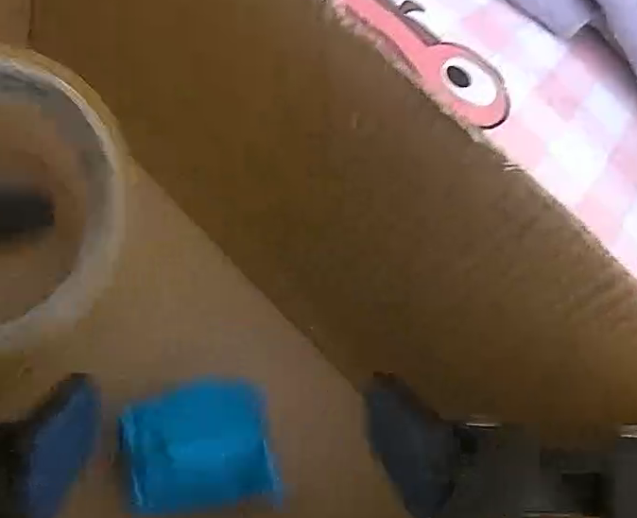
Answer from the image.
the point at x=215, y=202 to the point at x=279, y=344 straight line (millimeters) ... 51
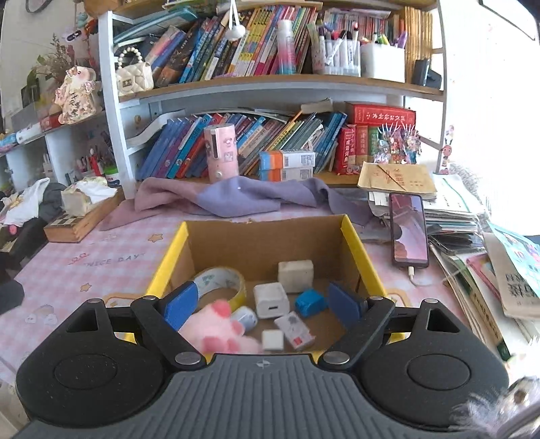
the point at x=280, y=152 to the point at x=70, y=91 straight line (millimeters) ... 688
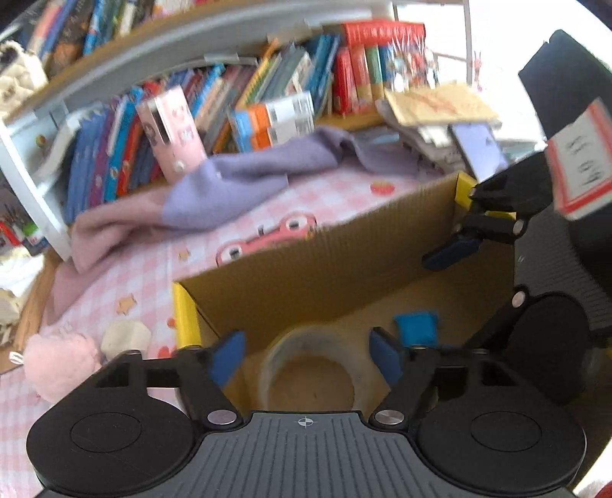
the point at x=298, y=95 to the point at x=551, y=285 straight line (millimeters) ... 494
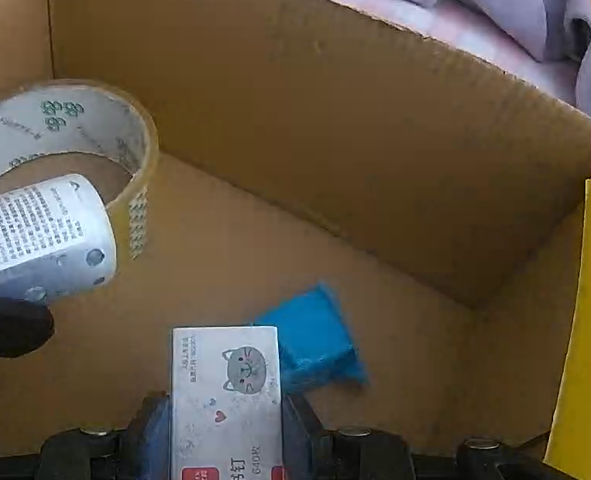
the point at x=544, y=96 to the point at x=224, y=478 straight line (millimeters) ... 150
